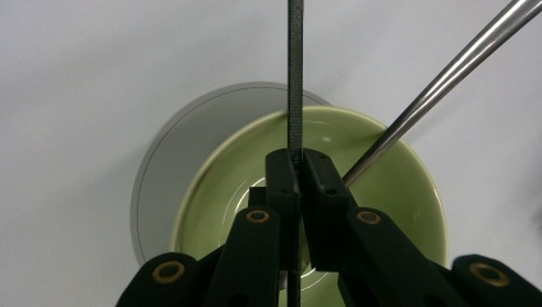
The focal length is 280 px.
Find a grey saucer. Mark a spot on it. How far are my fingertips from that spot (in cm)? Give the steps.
Where the fingertips would meet: at (294, 172), depth ≈ 11.4 cm
Grey saucer: at (215, 115), depth ≈ 17.0 cm
Ahead = object depth - fingertip depth = 17.0 - 11.4 = 5.6 cm
Right of the fingertips ≈ -4.4 cm
Down from the fingertips ≈ -3.1 cm
Distance = √(ahead² + right² + down²) = √(5.6² + (-4.4)² + (-3.1)²) = 7.8 cm
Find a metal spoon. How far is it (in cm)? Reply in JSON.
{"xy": [473, 51], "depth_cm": 10.1}
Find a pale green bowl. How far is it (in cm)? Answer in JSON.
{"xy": [394, 188], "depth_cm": 14.4}
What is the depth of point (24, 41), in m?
0.151
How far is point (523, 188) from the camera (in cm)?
23.1
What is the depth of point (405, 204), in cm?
14.1
